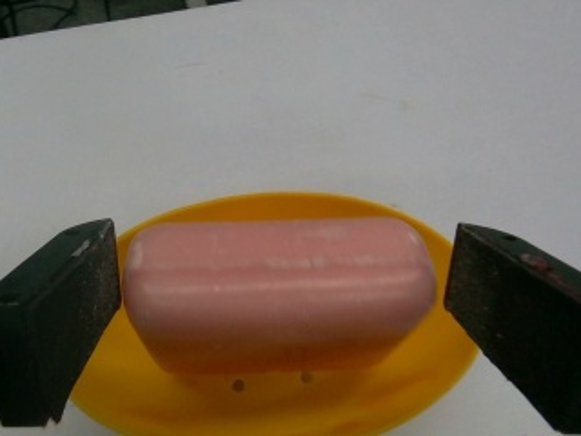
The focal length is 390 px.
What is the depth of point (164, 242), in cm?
9.1
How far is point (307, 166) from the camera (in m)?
0.206
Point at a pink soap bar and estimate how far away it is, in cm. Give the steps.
Pixel: (258, 295)
Opposite edges: (124, 300), (434, 291)
Span in the image = √((434 − 124)² + (300 − 291)²) = 310 px
True span ≈ 6.8 cm
Depth = focal length × true span ÷ span in the image = 390 × 6.8 ÷ 310 = 8.6 cm
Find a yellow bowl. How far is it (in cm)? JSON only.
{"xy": [146, 402], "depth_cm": 12.2}
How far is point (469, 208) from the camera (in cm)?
19.5
